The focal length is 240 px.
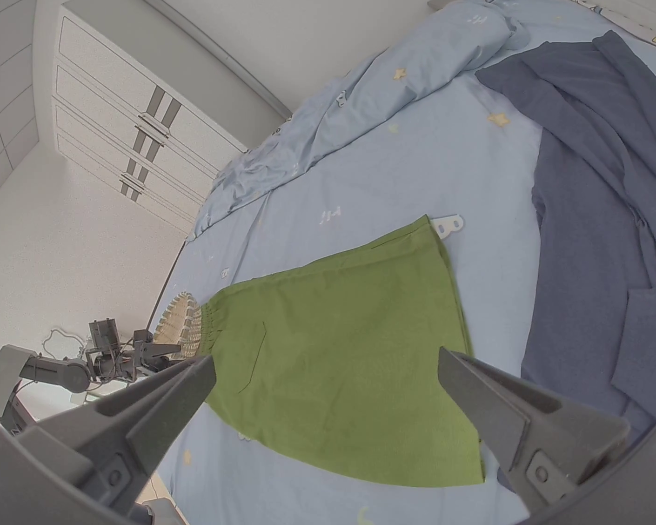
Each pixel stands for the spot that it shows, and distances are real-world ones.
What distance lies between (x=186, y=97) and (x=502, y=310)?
5.044ft

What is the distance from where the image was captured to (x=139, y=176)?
1.611 m

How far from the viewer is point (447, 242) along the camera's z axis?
27.1cm

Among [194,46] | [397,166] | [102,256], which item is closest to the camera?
[397,166]

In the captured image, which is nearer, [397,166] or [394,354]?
[394,354]

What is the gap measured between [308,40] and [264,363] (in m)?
1.622

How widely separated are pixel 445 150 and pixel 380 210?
142 mm

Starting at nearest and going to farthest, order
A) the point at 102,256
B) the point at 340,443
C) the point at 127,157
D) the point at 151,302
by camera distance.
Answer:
the point at 340,443 → the point at 127,157 → the point at 102,256 → the point at 151,302

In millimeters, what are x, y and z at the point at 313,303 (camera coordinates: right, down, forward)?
(-21, 60, 350)

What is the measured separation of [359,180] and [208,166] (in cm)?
141.6

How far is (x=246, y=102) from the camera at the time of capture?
4.327 ft

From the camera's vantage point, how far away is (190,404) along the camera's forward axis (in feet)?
0.230

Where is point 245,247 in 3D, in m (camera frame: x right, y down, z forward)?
(-0.233, -0.039, 0.656)

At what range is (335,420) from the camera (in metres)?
0.240

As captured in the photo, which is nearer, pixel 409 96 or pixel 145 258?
pixel 409 96

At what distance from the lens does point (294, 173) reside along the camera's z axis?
25.71 inches

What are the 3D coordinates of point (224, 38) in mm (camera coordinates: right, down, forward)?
(-651, -1402, 1064)

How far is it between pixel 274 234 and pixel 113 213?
8.583 ft

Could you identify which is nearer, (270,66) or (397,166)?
(397,166)

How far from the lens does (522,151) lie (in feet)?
0.776

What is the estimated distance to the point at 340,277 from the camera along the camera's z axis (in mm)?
346

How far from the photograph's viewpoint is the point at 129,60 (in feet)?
2.483

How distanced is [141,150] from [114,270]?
5.429ft
